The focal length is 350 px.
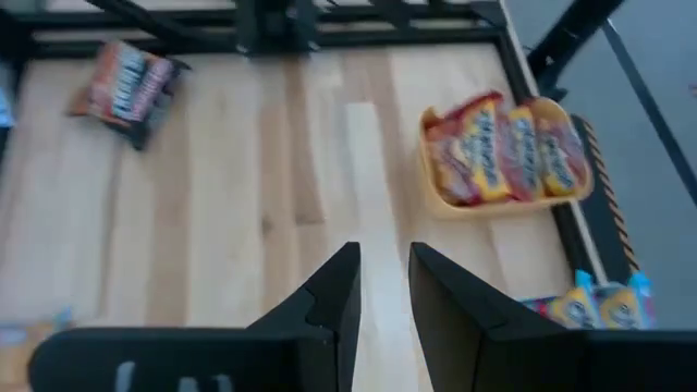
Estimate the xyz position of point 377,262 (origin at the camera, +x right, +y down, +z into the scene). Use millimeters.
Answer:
(31, 82, 449)

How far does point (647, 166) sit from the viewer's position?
1568 mm

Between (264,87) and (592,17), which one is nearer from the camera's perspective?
(264,87)

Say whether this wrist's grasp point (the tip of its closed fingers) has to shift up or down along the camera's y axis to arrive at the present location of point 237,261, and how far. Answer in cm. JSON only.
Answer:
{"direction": "down", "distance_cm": 6.0}

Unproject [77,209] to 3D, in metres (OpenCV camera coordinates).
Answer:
(-0.347, 0.014, 0.440)

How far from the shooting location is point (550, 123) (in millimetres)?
447

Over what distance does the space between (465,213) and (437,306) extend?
387 millimetres

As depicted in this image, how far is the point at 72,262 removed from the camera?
0.42 m

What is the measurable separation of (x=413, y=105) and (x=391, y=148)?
85mm

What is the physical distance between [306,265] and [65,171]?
13.37 inches

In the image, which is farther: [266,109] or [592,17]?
[592,17]

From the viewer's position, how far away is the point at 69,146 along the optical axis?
1.536ft

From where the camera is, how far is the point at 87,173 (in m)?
0.46

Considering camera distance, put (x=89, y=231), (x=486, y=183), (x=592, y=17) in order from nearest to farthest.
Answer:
(x=486, y=183)
(x=89, y=231)
(x=592, y=17)

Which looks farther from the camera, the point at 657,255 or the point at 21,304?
the point at 657,255

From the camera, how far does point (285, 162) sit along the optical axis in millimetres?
488

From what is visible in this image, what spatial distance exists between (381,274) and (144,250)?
0.29m

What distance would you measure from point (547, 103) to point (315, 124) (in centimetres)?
31.7

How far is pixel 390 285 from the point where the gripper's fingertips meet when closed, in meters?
0.34

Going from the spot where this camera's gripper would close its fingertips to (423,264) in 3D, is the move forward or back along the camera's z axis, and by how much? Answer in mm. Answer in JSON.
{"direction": "back", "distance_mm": 20}

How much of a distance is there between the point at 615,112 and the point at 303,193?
1821 mm

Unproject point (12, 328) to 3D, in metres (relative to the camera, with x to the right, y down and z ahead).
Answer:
(-0.350, 0.134, 0.360)

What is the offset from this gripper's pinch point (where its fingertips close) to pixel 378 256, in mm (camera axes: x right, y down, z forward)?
(22, 56, 343)

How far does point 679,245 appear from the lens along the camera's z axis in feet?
4.70

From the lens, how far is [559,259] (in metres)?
0.47

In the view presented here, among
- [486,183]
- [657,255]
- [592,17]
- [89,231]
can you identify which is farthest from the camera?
[657,255]

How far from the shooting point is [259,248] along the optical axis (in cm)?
44.3
